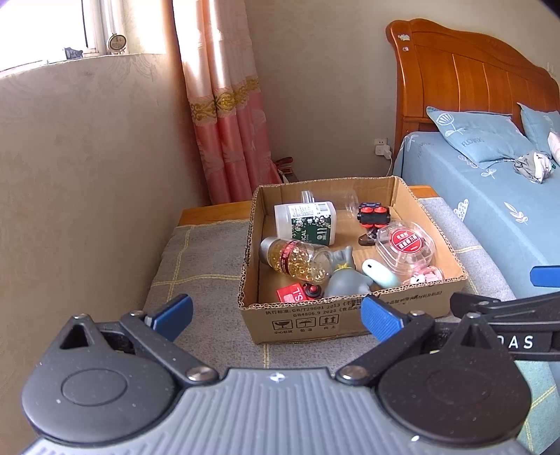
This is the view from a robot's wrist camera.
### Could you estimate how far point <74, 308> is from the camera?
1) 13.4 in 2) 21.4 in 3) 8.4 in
3)

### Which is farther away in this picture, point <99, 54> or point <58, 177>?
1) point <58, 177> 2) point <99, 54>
2)

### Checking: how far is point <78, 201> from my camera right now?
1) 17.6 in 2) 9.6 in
2)

